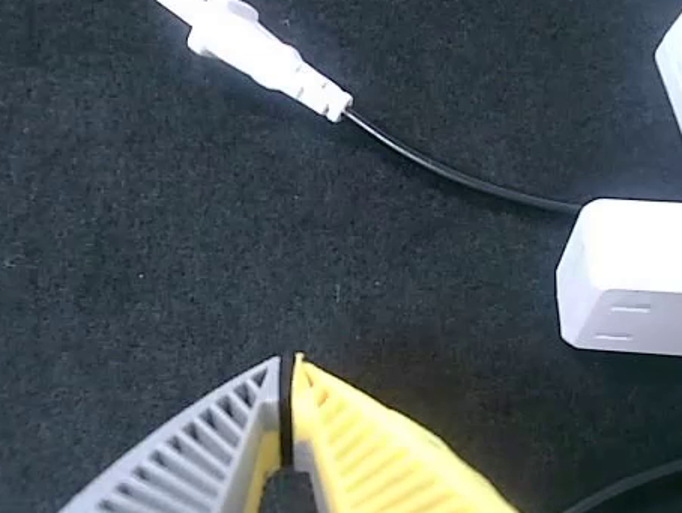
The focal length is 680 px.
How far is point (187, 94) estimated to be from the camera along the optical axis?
0.171 m

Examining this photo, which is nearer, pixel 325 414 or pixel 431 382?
pixel 325 414

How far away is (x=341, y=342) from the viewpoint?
0.501 feet

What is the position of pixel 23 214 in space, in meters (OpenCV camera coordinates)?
(-0.076, -0.010, 0.162)

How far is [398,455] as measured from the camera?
0.101m

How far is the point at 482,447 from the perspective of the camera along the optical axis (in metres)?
0.146

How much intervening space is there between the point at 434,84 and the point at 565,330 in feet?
0.220

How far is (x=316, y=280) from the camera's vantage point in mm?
157

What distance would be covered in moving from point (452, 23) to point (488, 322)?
0.077 metres

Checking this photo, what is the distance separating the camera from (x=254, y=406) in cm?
11.2

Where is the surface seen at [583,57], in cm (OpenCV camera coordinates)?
(6.0, -4.9, 17.3)

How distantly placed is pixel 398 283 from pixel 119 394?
6.7 cm

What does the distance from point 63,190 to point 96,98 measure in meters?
0.025

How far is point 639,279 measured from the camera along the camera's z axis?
0.127 meters

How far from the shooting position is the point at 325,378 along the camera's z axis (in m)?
0.123

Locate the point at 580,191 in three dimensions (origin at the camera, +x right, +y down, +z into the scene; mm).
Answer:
(56, -15, 163)

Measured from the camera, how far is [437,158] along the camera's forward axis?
16.5 centimetres

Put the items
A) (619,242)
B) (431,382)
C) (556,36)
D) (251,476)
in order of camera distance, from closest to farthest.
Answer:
1. (251,476)
2. (619,242)
3. (431,382)
4. (556,36)

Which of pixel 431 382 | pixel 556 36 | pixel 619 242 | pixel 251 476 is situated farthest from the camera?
pixel 556 36

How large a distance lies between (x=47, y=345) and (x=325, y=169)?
7.6 centimetres

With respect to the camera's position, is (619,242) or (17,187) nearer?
(619,242)

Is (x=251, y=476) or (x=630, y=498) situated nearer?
(x=251, y=476)
